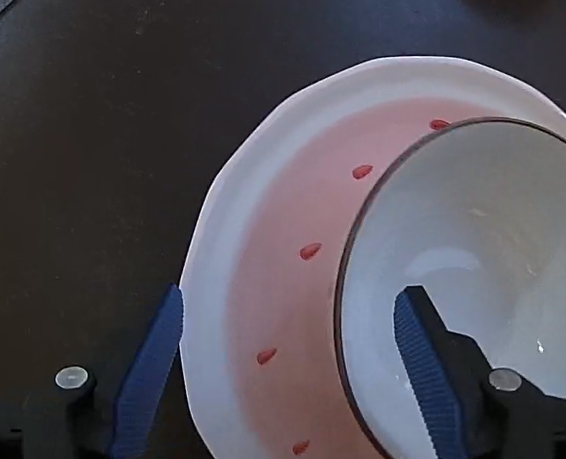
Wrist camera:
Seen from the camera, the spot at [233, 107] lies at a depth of 194 mm.
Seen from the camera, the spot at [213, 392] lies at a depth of 134 mm.
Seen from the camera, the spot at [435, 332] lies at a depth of 93 mm.
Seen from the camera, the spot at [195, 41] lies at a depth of 197 mm.
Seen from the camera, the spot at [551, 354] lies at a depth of 138 mm.
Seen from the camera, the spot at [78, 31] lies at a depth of 192 mm.
